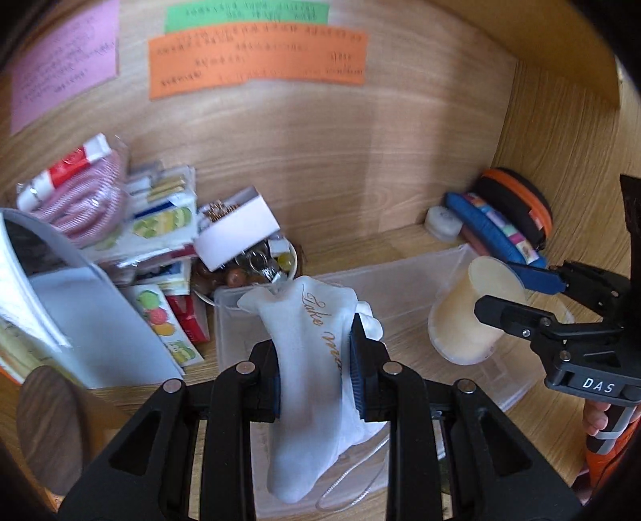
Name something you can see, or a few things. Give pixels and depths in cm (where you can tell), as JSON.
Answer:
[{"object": "white drawstring pouch", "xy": [317, 360], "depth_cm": 9.1}, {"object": "tub", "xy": [469, 316], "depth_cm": 13.8}, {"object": "clear plastic bin", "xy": [401, 276]}]

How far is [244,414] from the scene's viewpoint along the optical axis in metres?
0.06

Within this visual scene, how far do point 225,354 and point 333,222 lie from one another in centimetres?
22.2

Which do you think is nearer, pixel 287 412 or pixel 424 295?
pixel 287 412

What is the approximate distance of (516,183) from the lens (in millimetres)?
289

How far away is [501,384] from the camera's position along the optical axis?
19.0cm

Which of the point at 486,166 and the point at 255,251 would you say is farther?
the point at 486,166

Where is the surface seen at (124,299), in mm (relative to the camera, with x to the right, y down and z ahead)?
(-123, 26, 116)

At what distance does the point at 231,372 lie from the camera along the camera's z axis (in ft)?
0.24

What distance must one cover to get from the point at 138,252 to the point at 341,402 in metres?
0.14

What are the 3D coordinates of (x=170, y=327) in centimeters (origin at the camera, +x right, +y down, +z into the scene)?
(-11.6, 5.3, 16.0)

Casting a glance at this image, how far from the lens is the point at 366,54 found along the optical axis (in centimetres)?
18.5

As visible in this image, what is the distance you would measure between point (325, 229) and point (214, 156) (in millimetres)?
169

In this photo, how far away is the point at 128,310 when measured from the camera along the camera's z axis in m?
0.12

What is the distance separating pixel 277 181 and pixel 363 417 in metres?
0.24

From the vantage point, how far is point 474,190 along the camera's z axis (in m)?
0.38

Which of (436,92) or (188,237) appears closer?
(188,237)

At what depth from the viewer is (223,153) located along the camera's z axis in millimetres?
208
